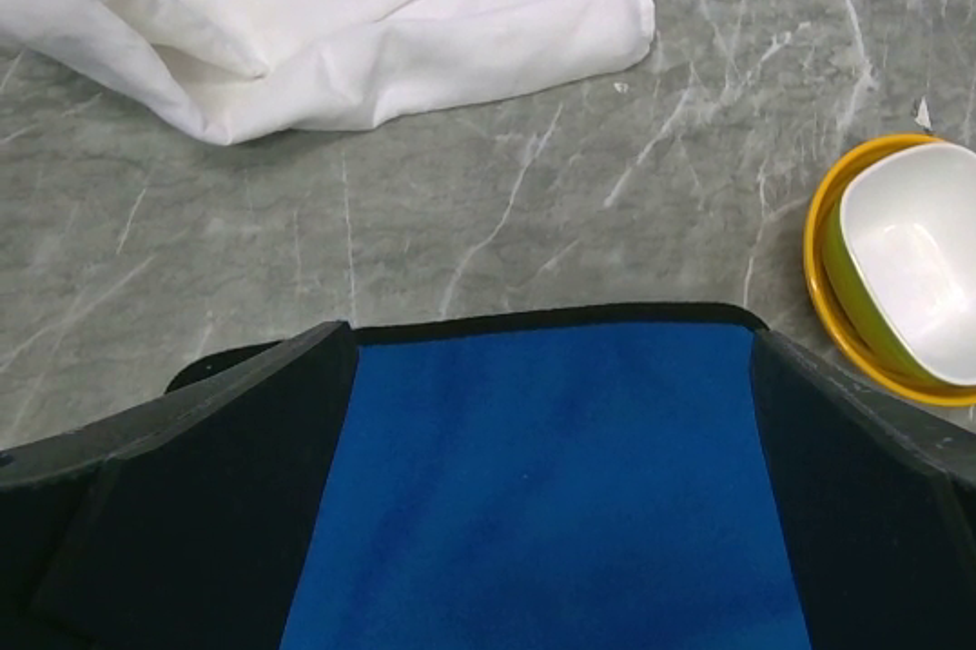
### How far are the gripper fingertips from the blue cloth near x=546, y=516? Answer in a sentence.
The blue cloth near x=546, y=516 lies roughly 17.9 cm from the fingertips.

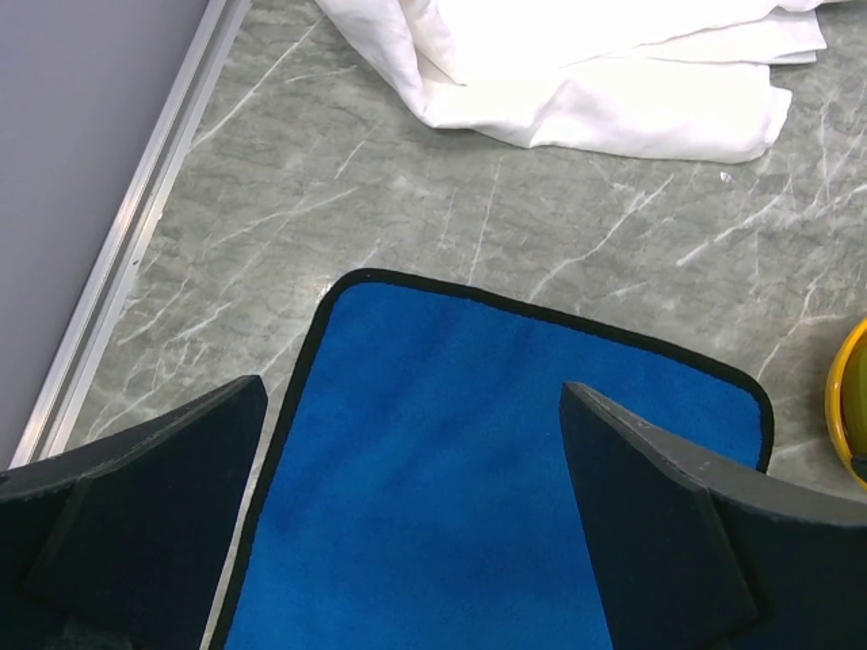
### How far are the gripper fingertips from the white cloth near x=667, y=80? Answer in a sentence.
The white cloth near x=667, y=80 lies roughly 28.5 cm from the fingertips.

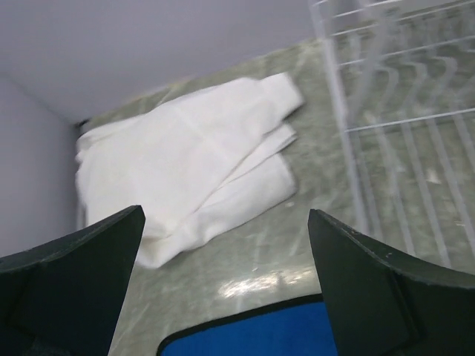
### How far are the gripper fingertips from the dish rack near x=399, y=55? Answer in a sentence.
The dish rack near x=399, y=55 lies roughly 42.4 cm from the fingertips.

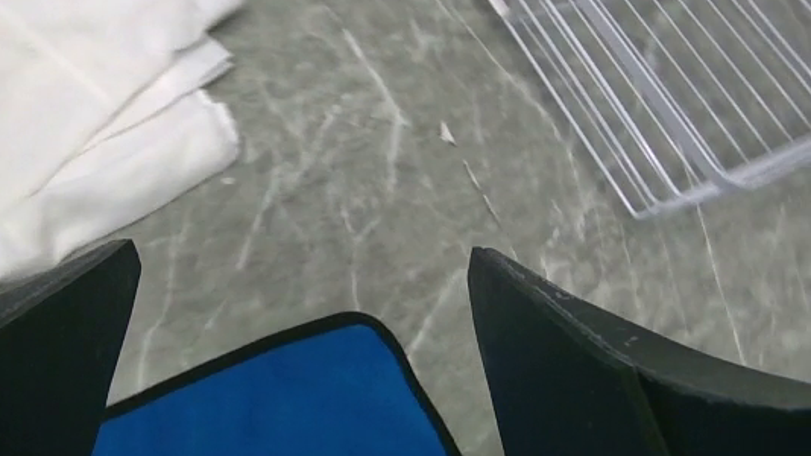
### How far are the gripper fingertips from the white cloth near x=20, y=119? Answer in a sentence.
The white cloth near x=20, y=119 lies roughly 33.0 cm from the fingertips.

